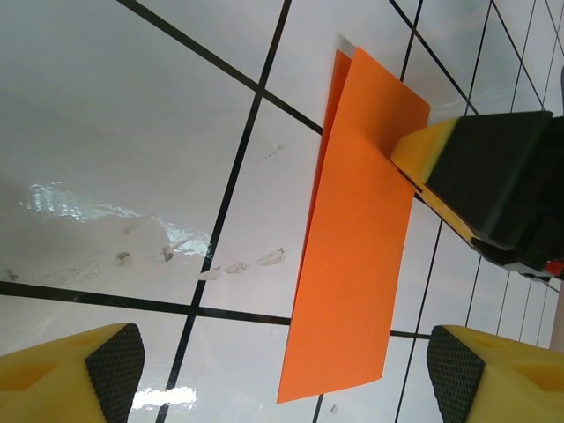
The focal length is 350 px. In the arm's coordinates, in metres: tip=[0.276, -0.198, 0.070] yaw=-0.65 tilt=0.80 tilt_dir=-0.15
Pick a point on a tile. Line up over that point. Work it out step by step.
Tile: at (202, 264)
Spot straight below the gripper: (180, 286)
Offset right in the picture ≈ 0.011 m
Offset up in the picture ≈ 0.007 m
Picture right, in the arm's axes = (cos(yaw), sin(yaw)) = (cos(-0.65), sin(-0.65)) = (0.796, -0.605)
Picture up, in the arm's axes = (-sin(yaw), cos(yaw)) = (0.605, 0.796)
Move = offset right · picture right + offset up · picture up = 0.011 · (0.796, -0.605) + 0.007 · (0.605, 0.796) = (0.013, -0.001) m
Goal = tip + move = (0.276, -0.198) + (0.013, -0.001) = (0.289, -0.199) m
Distance to move = √(0.013² + (-0.001)²) = 0.013 m
Lined up to begin with (within 0.02 m)? 0.013 < 0.02, so yes
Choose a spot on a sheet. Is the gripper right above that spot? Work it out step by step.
Sheet: at (357, 246)
Spot straight below the gripper: (180, 286)
Offset right in the picture ≈ 0.114 m
Offset up in the picture ≈ 0.002 m
Picture right, in the arm's axes = (cos(yaw), sin(yaw)) = (cos(-0.65), sin(-0.65)) = (0.796, -0.605)
Picture up, in the arm's axes = (-sin(yaw), cos(yaw)) = (0.605, 0.796)
Move = offset right · picture right + offset up · picture up = 0.114 · (0.796, -0.605) + 0.002 · (0.605, 0.796) = (0.092, -0.067) m
Goal = tip + move = (0.276, -0.198) + (0.092, -0.067) = (0.368, -0.265) m
Distance to move = √(0.092² + (-0.067)²) = 0.114 m
Lined up (within 0.02 m)? 0.114 ≥ 0.02, so no
